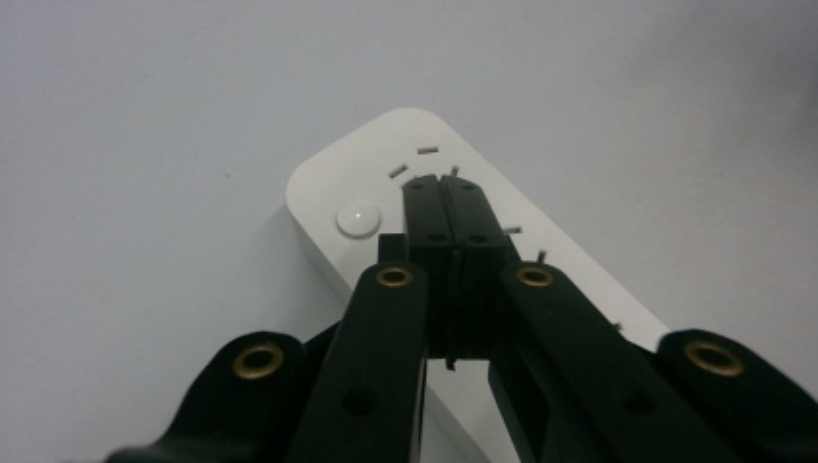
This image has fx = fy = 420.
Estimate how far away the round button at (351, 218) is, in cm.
13.7
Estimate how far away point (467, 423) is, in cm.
11.6
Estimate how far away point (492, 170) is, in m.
0.154
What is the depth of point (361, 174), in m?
0.152
